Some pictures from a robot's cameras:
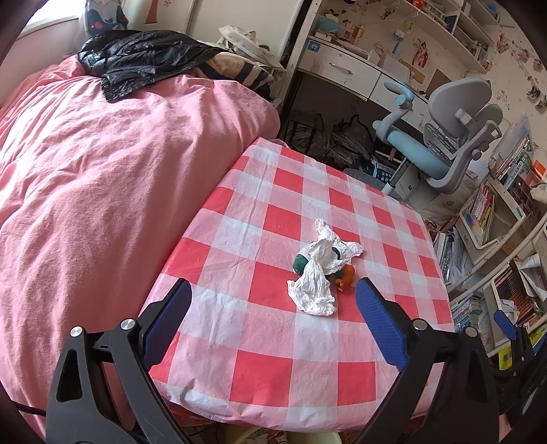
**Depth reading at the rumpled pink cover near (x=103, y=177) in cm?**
18.8 centimetres

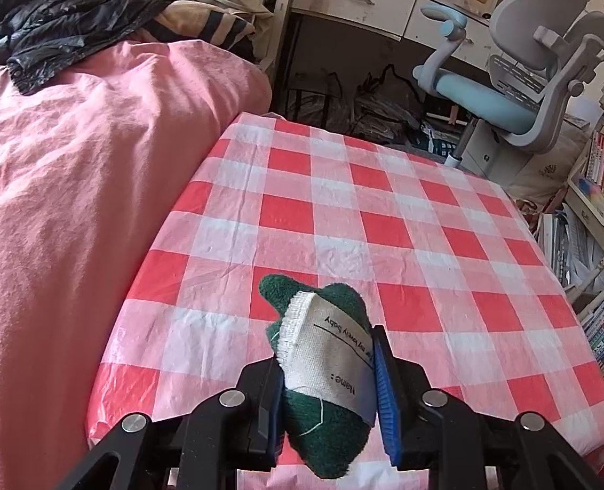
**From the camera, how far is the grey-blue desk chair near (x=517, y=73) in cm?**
62.8 centimetres

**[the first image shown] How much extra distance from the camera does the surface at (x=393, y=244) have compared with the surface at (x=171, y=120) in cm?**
5.5 centimetres

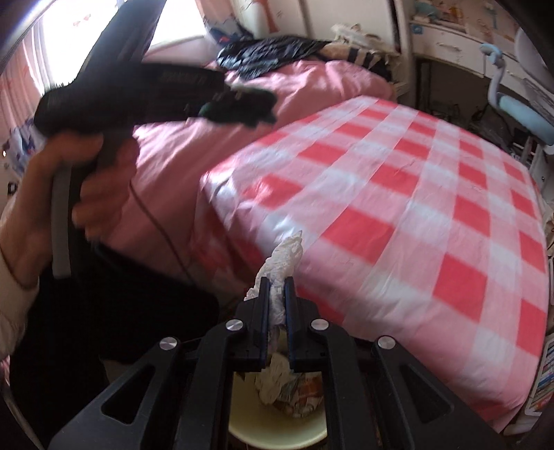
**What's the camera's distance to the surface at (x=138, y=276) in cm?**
26.5 centimetres

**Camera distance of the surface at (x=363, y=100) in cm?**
43.8 centimetres

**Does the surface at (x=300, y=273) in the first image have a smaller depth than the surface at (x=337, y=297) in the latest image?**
no

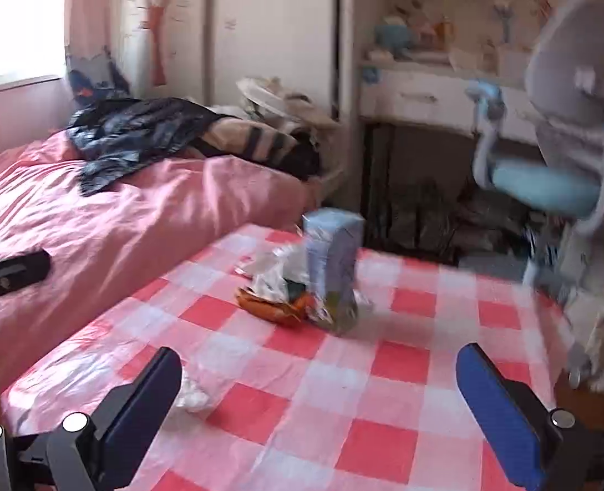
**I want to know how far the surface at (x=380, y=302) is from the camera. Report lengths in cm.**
41.3 centimetres

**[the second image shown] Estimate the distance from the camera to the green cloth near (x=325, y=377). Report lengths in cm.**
8.5 centimetres

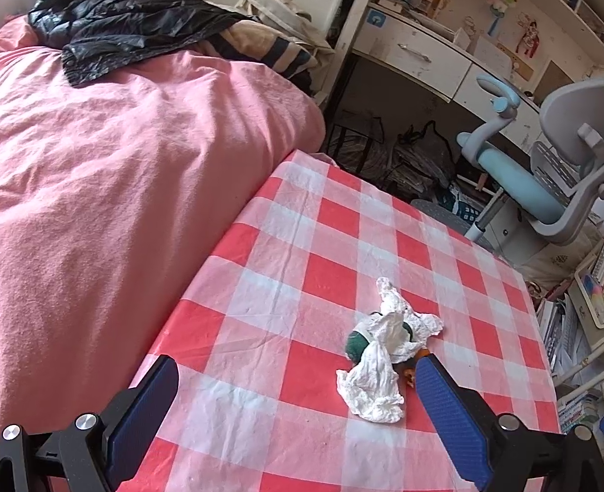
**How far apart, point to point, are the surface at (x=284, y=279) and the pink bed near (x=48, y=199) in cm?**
22.3 centimetres

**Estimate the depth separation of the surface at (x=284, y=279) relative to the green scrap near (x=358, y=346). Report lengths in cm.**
5.0 centimetres

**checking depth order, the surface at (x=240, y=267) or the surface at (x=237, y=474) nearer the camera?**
the surface at (x=237, y=474)

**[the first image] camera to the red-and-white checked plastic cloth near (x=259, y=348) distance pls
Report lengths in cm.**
18.1 centimetres

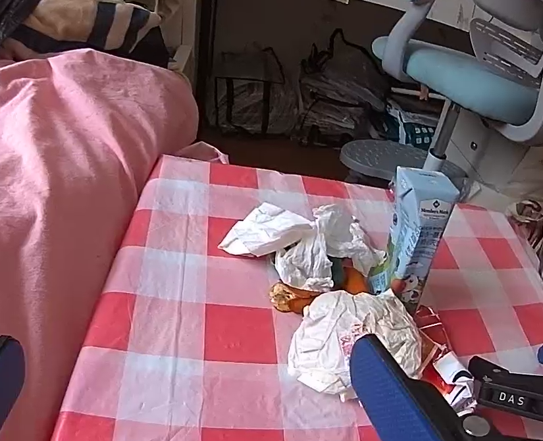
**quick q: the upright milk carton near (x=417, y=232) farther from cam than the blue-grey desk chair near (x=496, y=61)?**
no

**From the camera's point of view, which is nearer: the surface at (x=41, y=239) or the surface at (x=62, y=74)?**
the surface at (x=41, y=239)

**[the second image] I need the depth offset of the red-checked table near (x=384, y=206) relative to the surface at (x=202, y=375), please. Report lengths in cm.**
20.4 centimetres

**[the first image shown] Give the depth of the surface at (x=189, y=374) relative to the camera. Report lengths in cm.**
13.9 centimetres

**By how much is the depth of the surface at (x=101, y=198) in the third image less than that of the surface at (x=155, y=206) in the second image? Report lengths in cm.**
19.3 centimetres

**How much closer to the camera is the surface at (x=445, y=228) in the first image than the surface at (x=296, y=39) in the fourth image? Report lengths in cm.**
29.9 centimetres

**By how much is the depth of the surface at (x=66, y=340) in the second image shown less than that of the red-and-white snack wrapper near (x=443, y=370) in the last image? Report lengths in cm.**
10.9 centimetres

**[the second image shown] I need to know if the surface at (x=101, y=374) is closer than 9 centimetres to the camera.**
no

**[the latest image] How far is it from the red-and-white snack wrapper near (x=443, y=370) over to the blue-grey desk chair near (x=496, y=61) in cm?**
66.6 centimetres

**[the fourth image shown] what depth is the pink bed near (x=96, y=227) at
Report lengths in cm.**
48.3 centimetres

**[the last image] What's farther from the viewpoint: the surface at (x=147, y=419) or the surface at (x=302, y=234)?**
the surface at (x=302, y=234)

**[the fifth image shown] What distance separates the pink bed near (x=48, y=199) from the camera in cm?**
17.9 centimetres

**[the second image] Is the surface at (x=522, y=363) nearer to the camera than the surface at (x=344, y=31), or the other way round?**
the surface at (x=522, y=363)

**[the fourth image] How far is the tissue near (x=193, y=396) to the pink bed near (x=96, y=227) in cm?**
36.2 centimetres

